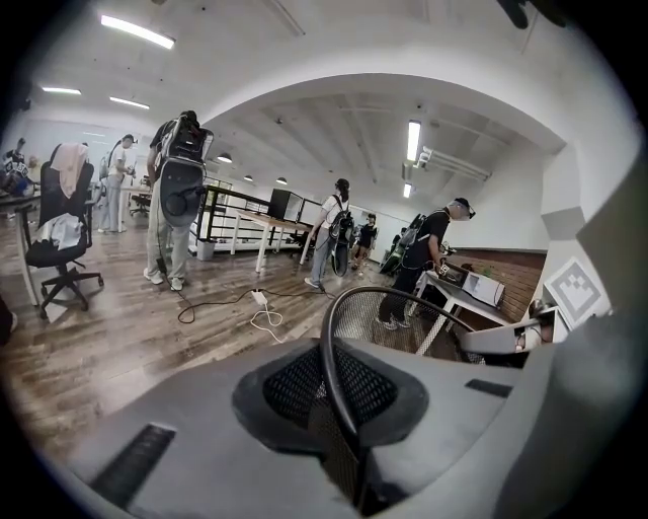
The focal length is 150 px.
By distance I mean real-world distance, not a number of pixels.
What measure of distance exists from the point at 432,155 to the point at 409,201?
3740 millimetres

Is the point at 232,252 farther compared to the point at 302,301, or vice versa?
the point at 232,252

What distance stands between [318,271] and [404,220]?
5166 mm

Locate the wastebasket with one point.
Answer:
[377, 319]

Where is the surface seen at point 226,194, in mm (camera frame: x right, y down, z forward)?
(-1516, -1016, 1986)

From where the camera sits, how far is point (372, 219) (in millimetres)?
4051

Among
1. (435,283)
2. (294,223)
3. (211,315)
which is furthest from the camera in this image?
(294,223)

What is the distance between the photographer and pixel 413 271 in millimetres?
1432

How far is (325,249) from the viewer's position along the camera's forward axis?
2143 mm

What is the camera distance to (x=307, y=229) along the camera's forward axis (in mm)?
2682

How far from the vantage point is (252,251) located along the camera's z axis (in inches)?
110.60

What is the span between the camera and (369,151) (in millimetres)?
3949

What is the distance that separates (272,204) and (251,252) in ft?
3.343

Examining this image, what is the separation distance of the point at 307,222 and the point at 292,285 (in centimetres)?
142.8

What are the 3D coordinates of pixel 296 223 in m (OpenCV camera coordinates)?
(-0.518, -0.653, 2.620)

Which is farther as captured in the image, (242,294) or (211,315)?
(242,294)

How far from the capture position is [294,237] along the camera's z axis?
11.469 feet

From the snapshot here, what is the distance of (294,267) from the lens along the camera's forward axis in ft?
9.070
